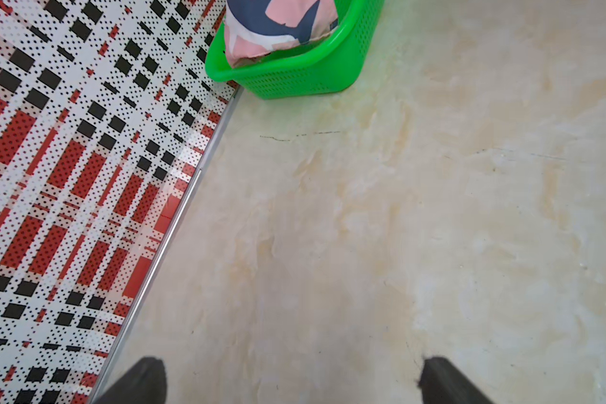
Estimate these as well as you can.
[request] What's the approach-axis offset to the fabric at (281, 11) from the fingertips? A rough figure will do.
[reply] 37 cm
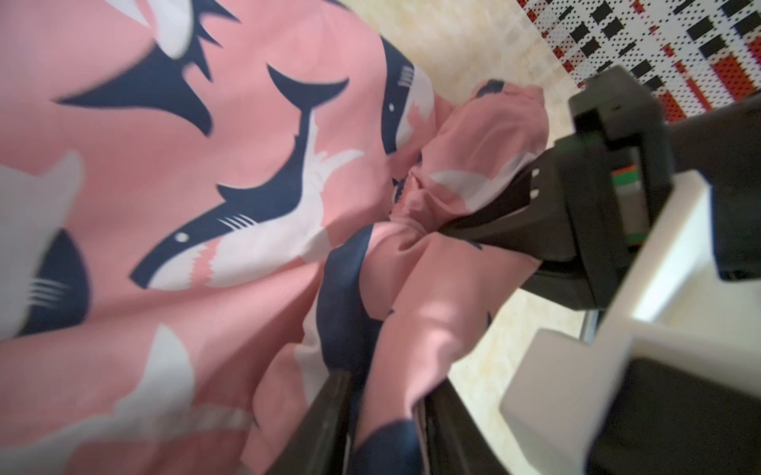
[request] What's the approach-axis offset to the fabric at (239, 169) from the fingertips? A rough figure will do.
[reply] 7 cm
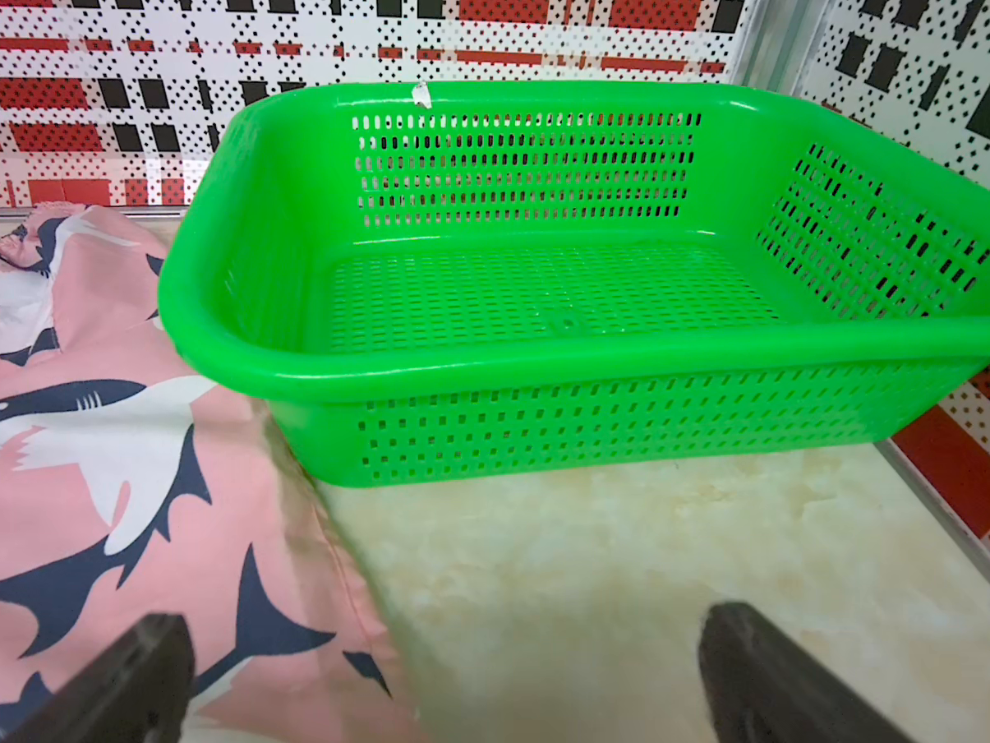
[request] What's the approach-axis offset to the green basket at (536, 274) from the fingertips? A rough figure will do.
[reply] 31 cm
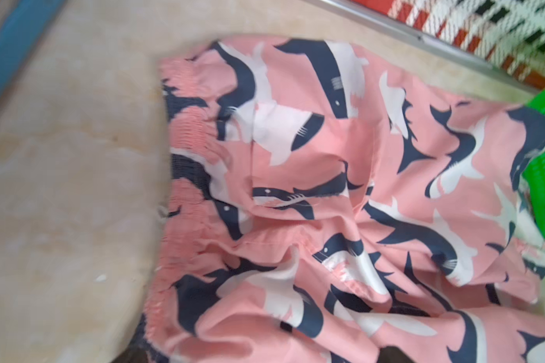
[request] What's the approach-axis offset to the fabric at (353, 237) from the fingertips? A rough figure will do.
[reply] 12 cm
